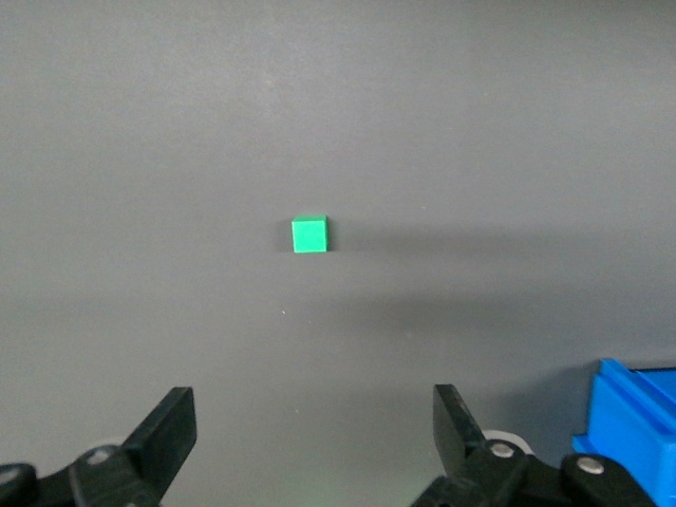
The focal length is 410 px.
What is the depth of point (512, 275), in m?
0.489
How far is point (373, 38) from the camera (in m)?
0.420
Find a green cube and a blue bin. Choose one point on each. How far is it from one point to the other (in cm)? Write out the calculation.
Green cube: pixel (310, 235), depth ≈ 45.6 cm
Blue bin: pixel (634, 433), depth ≈ 44.2 cm
Difference in the image plane ≈ 41.5 cm
Depth difference = 45.6 - 44.2 = 1.4 cm
Straight-line distance = sqrt(difference in the image plane^2 + depth difference^2) = sqrt(41.5^2 + 1.4^2) = 41.5 cm
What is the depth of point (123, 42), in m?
0.426
